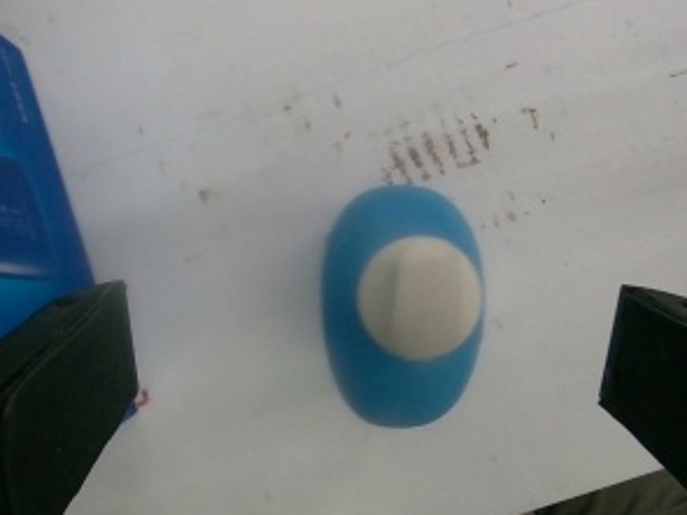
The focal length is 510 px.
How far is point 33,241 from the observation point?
25.6 centimetres

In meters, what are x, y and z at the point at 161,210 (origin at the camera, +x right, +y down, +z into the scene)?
(-0.116, -0.030, 0.316)

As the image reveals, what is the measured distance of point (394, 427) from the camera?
0.323m

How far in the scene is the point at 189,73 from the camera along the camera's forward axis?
31.7 cm

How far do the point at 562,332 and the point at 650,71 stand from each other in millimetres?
174

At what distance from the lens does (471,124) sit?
325 mm

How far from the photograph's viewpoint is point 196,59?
0.317 meters

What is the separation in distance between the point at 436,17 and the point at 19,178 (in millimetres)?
264

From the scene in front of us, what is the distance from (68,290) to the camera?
27.7 cm

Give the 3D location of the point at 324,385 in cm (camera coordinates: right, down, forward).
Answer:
(-1.2, 8.2, 32.1)

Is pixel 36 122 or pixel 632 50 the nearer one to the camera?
pixel 36 122

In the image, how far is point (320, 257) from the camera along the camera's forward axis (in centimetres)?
32.1

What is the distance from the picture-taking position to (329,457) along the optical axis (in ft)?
1.055

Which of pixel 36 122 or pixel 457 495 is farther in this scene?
pixel 457 495

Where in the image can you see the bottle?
(404, 304)

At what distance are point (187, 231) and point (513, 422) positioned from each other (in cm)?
24.1

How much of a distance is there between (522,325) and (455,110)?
0.142 m
